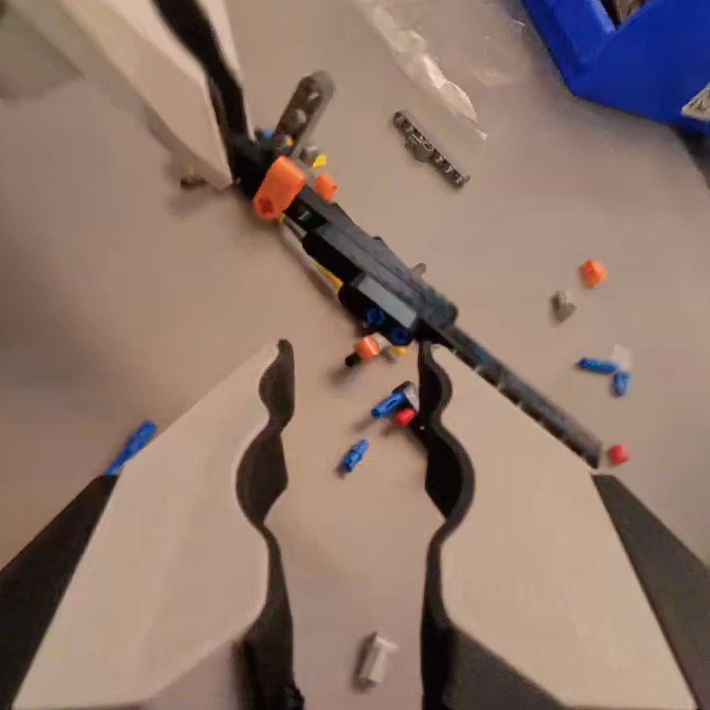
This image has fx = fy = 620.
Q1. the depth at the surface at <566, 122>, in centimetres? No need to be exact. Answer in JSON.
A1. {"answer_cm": 47}

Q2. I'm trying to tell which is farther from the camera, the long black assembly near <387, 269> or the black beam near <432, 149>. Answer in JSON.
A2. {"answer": "black beam"}

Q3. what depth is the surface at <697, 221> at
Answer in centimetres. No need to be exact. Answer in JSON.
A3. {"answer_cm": 48}

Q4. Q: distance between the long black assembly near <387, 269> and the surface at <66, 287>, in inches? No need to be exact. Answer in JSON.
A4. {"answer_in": 5}

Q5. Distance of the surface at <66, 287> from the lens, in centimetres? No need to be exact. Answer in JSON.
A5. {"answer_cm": 22}

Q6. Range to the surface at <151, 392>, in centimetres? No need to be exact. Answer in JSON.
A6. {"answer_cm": 22}

